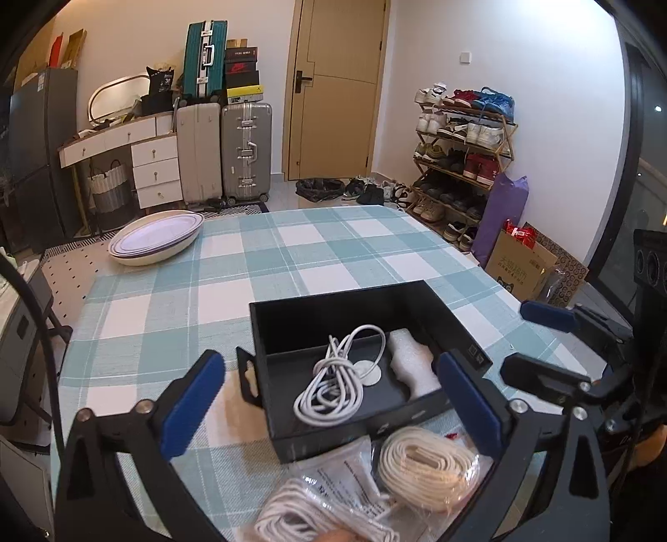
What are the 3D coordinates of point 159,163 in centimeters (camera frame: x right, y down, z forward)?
(-115.9, -76.3, 130.4)

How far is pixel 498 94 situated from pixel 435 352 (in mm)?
1549

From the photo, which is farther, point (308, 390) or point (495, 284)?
point (495, 284)

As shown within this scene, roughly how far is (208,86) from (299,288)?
5.523 feet

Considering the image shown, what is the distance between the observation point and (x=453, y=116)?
130.7 cm

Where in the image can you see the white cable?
(334, 384)

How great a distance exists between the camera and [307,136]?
2.082 m

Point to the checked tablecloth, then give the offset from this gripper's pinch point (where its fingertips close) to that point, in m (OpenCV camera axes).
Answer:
[250,267], offset (-0.123, -0.049, 0.245)

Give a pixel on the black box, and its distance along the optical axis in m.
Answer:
(334, 304), 0.233 m

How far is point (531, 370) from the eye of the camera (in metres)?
0.093

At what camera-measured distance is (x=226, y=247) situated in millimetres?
414

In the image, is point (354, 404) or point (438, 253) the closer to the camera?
point (354, 404)

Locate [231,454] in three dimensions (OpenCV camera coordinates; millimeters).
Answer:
(-82, 145, 161)

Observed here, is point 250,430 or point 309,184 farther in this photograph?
point 309,184

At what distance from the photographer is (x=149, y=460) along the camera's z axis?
3.9 cm

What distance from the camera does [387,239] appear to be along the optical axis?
489 millimetres

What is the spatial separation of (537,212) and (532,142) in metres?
0.411

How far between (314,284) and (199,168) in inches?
62.56

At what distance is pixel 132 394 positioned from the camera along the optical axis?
0.585 ft

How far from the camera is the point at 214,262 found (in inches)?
14.79
